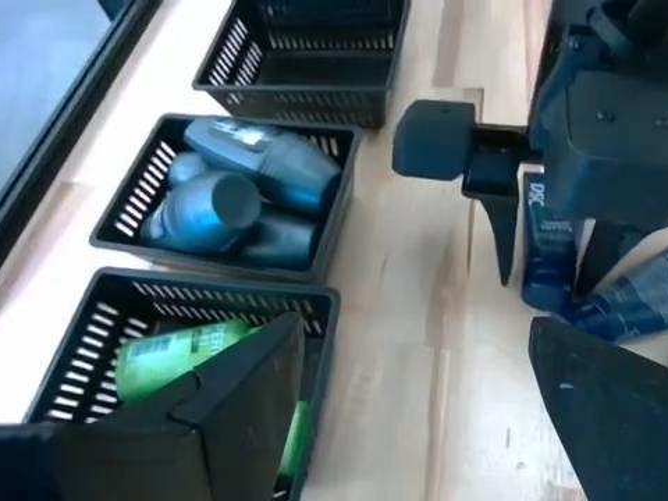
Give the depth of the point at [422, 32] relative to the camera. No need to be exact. 403mm
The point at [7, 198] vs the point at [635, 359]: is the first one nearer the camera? nope
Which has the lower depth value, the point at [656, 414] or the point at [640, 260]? the point at [656, 414]
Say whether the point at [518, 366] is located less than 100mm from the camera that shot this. nope
